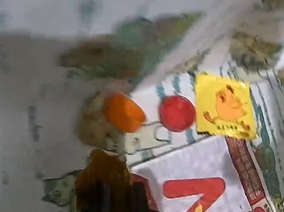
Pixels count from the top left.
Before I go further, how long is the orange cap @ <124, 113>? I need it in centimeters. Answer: 3.4
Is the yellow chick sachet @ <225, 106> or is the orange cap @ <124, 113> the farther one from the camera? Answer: yellow chick sachet
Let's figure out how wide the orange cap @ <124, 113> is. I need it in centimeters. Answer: 2.4
